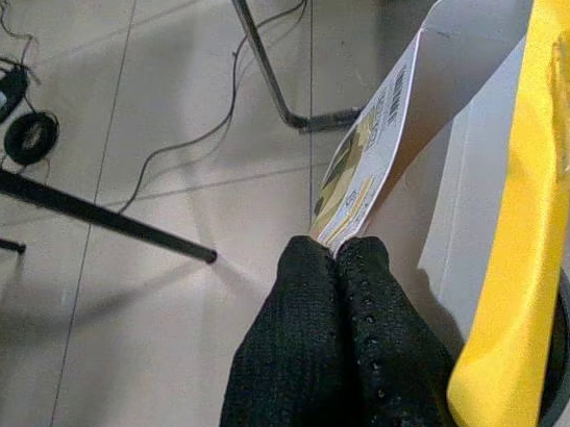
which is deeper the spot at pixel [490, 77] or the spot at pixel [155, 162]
Probably the spot at pixel [155, 162].
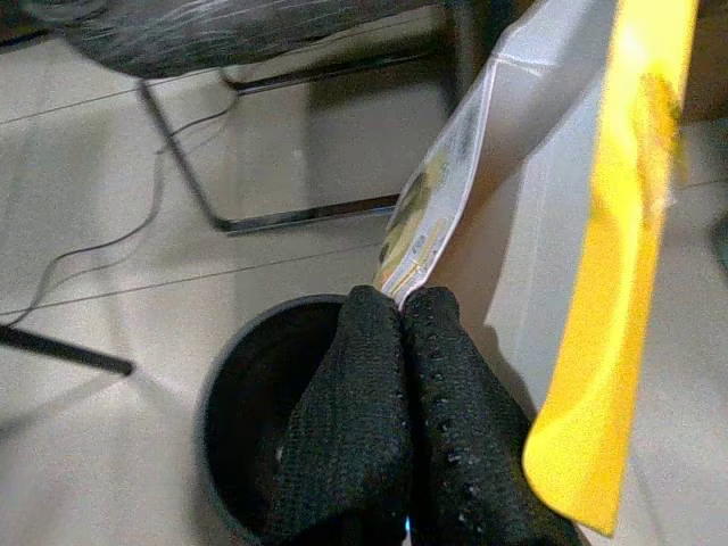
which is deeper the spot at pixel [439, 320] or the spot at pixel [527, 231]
Probably the spot at pixel [527, 231].
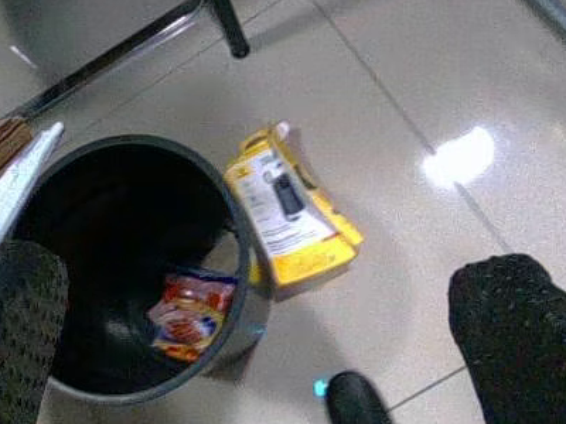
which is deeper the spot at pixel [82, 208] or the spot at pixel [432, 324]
Probably the spot at pixel [432, 324].
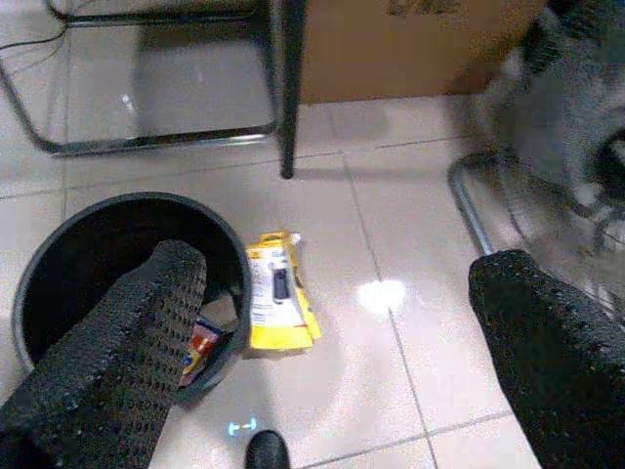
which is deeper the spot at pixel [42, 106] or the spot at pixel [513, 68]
Probably the spot at pixel [513, 68].
